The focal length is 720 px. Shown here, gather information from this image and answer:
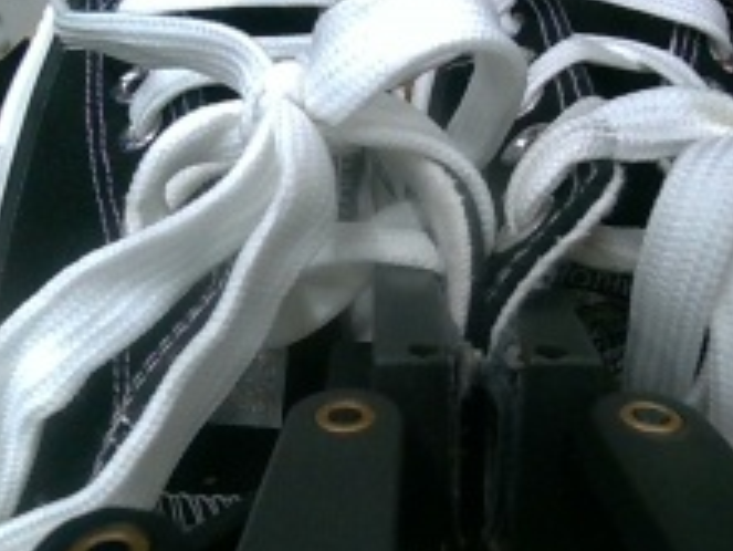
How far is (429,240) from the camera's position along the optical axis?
100mm

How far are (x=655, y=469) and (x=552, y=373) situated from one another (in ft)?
0.05

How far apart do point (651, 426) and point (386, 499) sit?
0.092 feet

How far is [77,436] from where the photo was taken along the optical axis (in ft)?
0.32

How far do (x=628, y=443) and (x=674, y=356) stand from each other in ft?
0.09

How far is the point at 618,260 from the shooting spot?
0.326 ft

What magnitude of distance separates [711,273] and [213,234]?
61mm

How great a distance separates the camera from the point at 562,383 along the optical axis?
7.7 centimetres

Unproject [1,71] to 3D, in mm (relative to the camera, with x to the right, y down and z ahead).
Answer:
(-173, -97, 345)

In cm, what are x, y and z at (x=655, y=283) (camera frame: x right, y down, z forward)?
(3.6, 0.1, 9.0)

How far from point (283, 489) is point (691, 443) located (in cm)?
3.8

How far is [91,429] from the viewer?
9.8cm

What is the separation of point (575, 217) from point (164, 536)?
2.53 inches

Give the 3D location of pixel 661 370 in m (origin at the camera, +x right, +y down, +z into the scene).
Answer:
(0.038, 0.012, 0.091)

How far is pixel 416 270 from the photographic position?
0.325 feet

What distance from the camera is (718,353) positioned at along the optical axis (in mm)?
87

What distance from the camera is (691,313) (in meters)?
0.09

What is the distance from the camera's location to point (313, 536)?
58 millimetres
